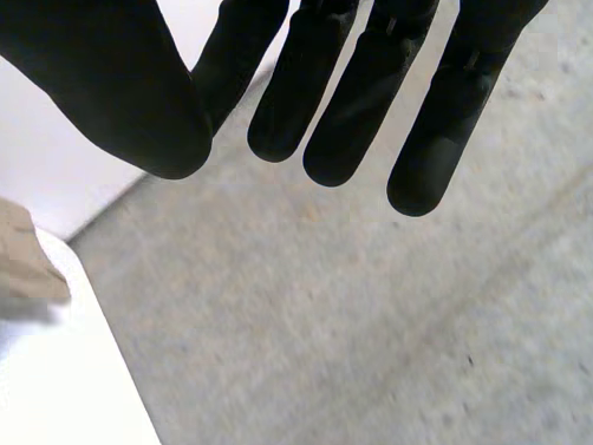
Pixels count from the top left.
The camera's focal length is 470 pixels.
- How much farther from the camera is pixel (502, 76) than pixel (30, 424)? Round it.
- About 22cm
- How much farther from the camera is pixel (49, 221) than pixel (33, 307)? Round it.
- About 27cm
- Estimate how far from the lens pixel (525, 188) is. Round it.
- About 69cm
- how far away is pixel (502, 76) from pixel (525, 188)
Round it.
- About 21cm
